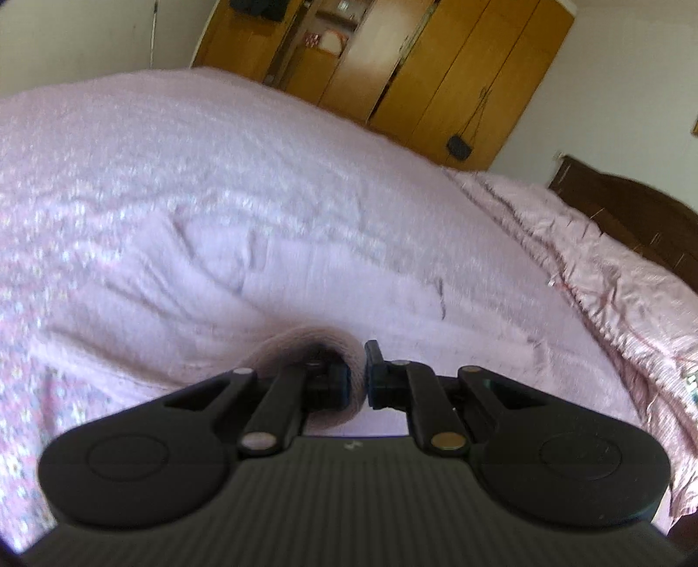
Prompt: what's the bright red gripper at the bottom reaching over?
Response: the gripper is black, not red; it's over a garment on a bed

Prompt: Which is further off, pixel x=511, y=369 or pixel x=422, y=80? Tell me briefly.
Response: Pixel x=422, y=80 is more distant.

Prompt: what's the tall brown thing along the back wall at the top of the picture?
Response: a wooden wardrobe with doors

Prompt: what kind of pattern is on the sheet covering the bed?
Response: a small speckled, floral-looking print

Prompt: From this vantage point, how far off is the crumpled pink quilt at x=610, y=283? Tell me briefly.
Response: Looks like 79.5 cm.

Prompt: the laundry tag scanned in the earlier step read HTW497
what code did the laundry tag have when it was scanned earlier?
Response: the laundry tag read HTW497.

